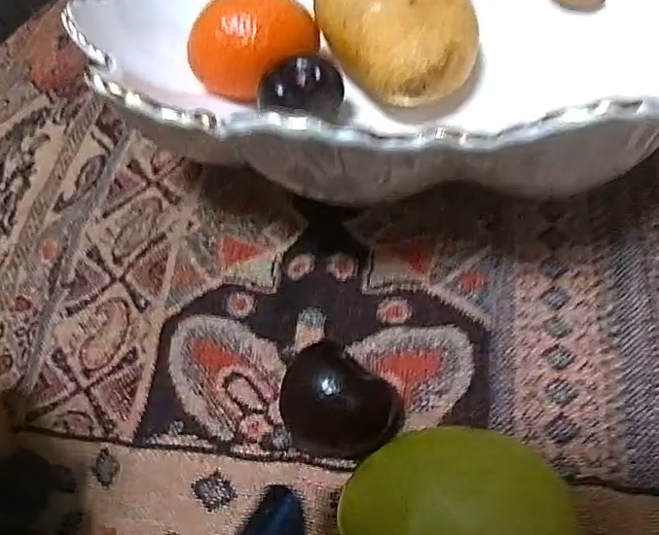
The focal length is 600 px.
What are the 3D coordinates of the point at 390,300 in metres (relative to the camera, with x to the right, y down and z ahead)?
(0.017, 0.009, 0.169)

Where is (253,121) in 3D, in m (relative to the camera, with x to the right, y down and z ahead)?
(-0.016, -0.029, 0.116)

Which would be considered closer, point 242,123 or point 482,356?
point 242,123

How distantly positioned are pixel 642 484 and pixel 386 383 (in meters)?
0.067

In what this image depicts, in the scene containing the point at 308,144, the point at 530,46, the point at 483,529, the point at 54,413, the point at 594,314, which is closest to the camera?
the point at 483,529

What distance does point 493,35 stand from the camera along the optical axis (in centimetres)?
21.4

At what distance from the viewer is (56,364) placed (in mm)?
189

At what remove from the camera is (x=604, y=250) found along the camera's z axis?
6.24 inches

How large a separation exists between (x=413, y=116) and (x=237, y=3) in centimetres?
7.6

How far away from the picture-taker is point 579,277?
0.157 metres

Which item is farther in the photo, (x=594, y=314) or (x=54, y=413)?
(x=54, y=413)

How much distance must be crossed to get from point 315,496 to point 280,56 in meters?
0.140

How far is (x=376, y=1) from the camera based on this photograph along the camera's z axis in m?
0.185

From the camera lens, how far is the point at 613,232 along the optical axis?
0.160 meters

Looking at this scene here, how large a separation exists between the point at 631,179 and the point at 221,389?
0.455 feet

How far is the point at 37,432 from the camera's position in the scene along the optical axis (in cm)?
17.7

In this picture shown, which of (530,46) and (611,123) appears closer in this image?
(611,123)

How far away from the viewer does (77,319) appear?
0.198m

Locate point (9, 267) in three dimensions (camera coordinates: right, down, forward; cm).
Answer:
(-13.4, -0.4, 22.4)

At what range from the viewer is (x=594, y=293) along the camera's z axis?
0.153 meters

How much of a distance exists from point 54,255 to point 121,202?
33 millimetres

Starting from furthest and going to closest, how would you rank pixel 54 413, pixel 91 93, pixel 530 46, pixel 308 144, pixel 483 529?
pixel 91 93
pixel 530 46
pixel 54 413
pixel 308 144
pixel 483 529

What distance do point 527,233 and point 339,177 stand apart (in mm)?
66
